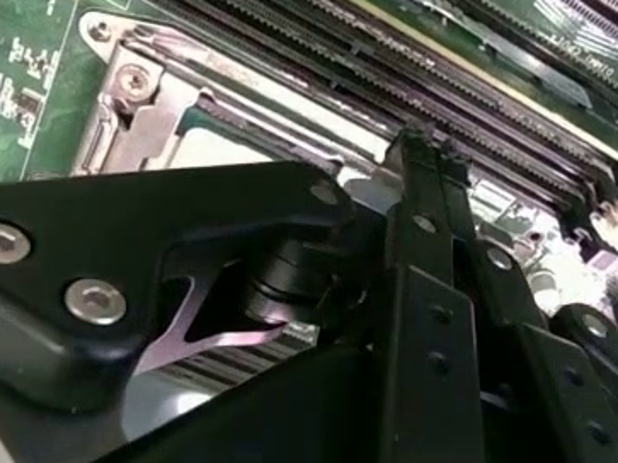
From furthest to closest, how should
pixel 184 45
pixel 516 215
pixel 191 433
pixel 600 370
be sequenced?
pixel 516 215
pixel 184 45
pixel 600 370
pixel 191 433

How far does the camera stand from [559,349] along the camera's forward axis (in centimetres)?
9.4

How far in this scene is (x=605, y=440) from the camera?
0.08 m

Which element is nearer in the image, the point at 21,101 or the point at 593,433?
the point at 593,433

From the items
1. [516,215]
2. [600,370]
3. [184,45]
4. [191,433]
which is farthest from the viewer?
[516,215]

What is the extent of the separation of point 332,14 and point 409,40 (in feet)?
0.06

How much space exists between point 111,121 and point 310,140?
50 mm

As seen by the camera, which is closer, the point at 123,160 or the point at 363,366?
the point at 363,366

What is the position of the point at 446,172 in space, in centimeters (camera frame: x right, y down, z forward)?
(3.0, -1.3, 14.3)

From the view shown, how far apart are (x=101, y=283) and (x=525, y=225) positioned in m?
0.14

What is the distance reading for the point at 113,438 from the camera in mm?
73

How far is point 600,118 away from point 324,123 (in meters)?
0.07

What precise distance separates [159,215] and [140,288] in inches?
0.61

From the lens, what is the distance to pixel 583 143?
161 millimetres

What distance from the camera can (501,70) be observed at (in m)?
0.13

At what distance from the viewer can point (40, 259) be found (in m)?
0.08

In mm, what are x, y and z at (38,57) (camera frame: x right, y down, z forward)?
(-66, -43, 170)

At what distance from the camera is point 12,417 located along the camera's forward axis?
7.1cm

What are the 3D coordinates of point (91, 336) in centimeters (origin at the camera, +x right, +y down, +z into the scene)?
(-2.2, 1.1, 7.1)

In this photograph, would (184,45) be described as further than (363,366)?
Yes

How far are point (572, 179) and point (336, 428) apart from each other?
119 mm

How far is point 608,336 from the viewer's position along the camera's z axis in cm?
11.1

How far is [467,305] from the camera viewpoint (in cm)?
9.5
